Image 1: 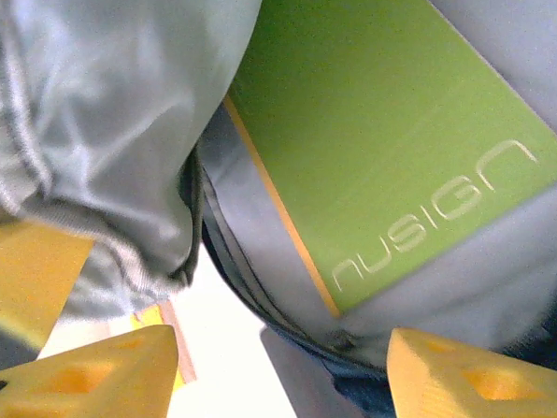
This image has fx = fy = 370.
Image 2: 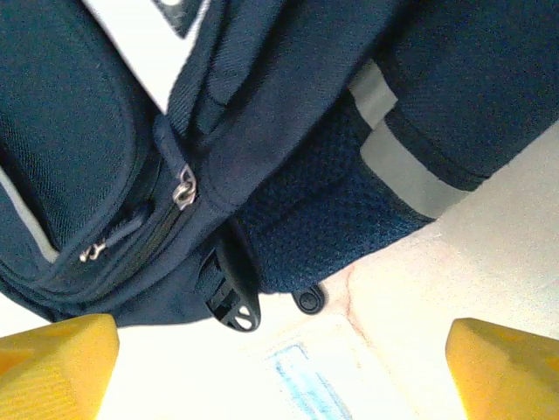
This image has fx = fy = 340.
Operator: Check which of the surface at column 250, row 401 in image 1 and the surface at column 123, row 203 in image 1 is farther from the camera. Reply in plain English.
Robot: Depth comparison of the surface at column 250, row 401 in image 1 and the surface at column 123, row 203 in image 1: the farther is the surface at column 250, row 401 in image 1.
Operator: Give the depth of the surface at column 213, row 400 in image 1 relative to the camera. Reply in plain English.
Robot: The surface at column 213, row 400 in image 1 appears at a camera distance of 42.9 cm.
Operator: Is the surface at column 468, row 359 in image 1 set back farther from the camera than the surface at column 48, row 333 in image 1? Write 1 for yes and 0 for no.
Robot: 0
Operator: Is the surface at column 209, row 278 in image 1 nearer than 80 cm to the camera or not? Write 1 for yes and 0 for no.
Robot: 1
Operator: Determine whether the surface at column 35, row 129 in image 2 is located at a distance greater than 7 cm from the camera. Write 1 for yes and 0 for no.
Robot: 1
